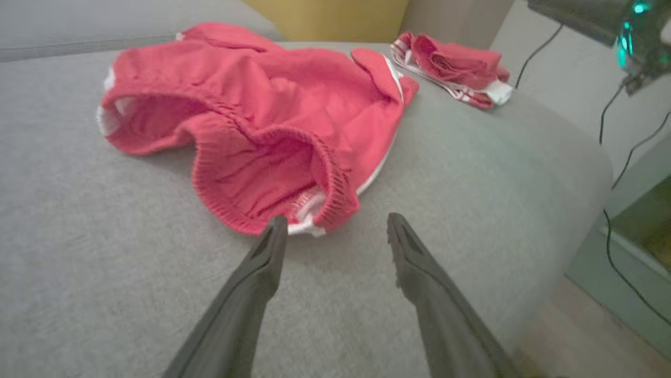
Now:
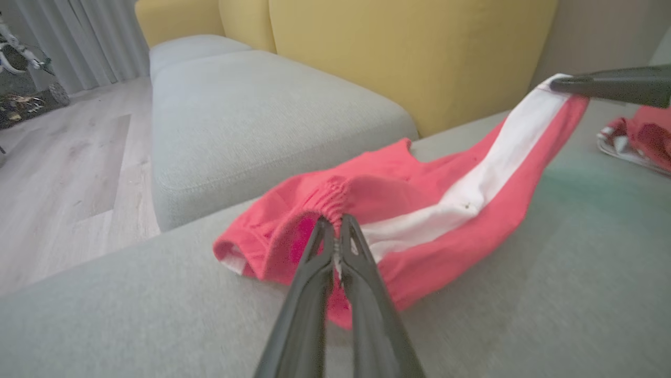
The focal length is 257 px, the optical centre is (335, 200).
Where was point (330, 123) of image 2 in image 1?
[190, 18]
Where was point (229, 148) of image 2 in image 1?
[64, 19]
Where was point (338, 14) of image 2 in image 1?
out of view
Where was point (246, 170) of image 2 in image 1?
[80, 43]
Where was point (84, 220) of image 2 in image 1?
out of view
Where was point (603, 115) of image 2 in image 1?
hidden
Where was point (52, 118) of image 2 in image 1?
out of view
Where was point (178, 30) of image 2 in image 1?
out of view
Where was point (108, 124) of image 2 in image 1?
out of view
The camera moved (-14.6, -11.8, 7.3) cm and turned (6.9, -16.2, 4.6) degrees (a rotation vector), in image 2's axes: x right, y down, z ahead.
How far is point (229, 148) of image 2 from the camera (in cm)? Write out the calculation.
Same point in image 1: (64, 19)
Lens distortion: too large to triangulate
Depth by eye ≈ 45.4 cm
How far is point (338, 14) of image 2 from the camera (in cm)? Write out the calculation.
Same point in image 1: out of view, so can't triangulate
Depth by eye ≈ 74.7 cm
